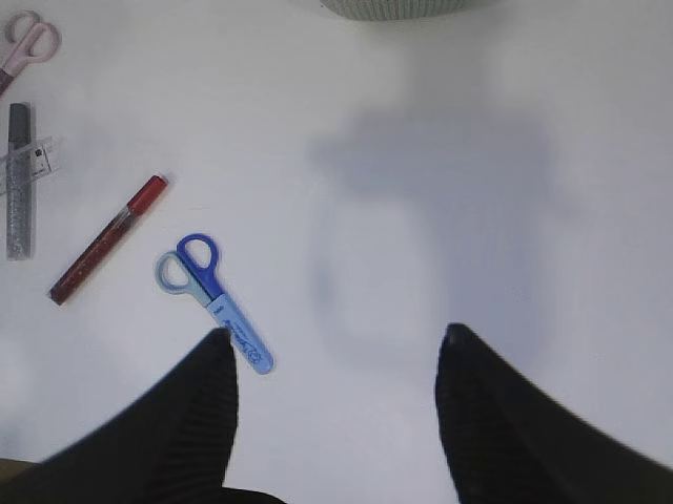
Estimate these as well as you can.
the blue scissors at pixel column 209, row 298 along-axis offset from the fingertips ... 0.244 meters
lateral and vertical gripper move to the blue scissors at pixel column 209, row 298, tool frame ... left by 0.091 meters and down by 0.138 meters
